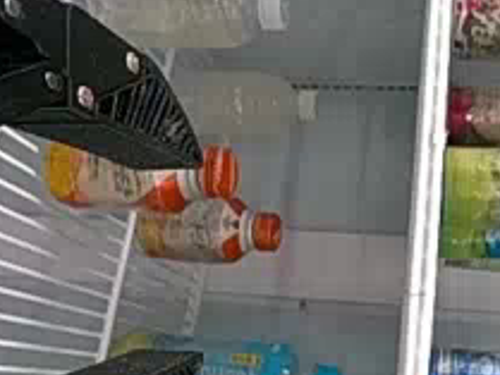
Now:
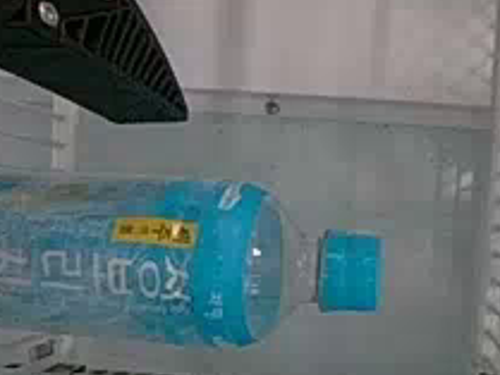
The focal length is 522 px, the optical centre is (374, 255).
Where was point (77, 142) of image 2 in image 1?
[197, 322]
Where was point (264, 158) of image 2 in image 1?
[296, 333]
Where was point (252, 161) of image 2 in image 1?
[290, 334]
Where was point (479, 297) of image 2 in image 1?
out of view
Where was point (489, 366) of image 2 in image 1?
out of view
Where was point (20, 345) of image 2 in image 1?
out of view
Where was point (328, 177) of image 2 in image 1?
[332, 344]
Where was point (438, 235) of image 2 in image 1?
out of view
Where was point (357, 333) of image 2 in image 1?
out of view
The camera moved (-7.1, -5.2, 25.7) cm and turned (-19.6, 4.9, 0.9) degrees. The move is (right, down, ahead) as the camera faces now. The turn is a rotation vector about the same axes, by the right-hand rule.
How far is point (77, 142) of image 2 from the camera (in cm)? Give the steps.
Same point in image 1: (197, 322)
Lens distortion: small
Corrected for the turn = (197, 322) rotated by (19.6, -4.9, -0.9) degrees = (142, 144)
Shift in x = 142 - 77 = 65 px
Pixels from centre = 142 - 374 = -232 px
Depth = (focal length × move right - pixels from centre × move ahead) / shift = (522 × (-7.1) - (-232) × 25.7) / 65 = (-3706.2 - (-5962.4)) / 65 = 2256.2 / 65 = 34.7 cm
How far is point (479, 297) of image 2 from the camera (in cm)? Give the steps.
Same point in image 1: out of view, so can't triangulate
Depth by eye ≈ 33.9 cm
